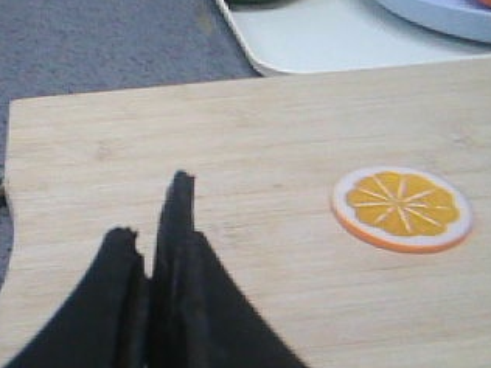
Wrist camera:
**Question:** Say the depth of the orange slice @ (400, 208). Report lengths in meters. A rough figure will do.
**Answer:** About 0.33m

